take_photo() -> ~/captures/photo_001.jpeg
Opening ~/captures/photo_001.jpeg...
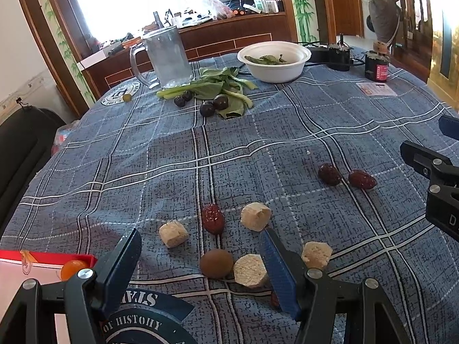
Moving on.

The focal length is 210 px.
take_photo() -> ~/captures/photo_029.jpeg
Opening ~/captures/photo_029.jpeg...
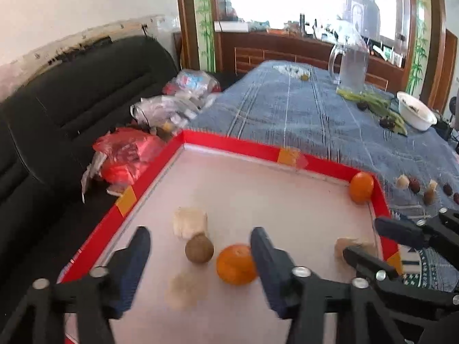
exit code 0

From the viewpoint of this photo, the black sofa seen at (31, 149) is 57.0 cm away.
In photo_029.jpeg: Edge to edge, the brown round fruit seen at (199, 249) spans 2.2 cm.
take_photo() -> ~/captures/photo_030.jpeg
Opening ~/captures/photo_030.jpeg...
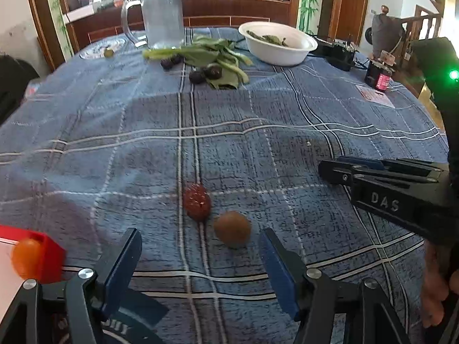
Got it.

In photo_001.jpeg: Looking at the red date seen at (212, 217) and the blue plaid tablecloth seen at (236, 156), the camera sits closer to the red date.
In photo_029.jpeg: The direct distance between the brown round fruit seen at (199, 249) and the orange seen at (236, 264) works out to 3.0 cm.
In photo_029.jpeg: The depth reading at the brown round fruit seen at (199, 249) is 14.7 cm.
